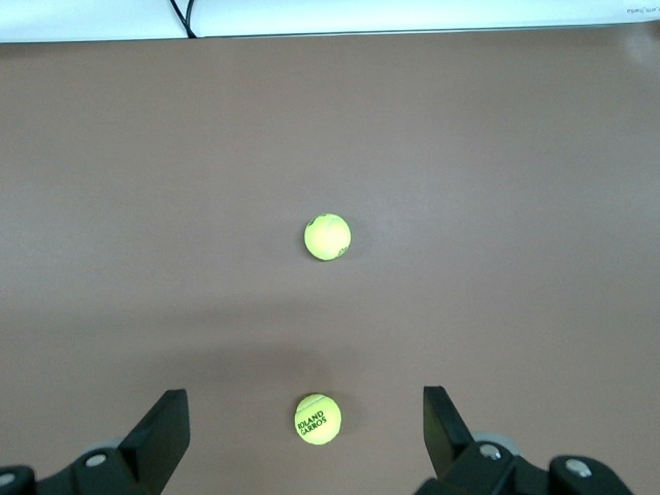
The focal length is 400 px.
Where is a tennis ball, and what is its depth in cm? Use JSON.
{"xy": [317, 413], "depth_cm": 55.5}
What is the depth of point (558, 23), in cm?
63.2
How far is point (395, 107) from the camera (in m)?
0.623
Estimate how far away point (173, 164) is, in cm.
61.1
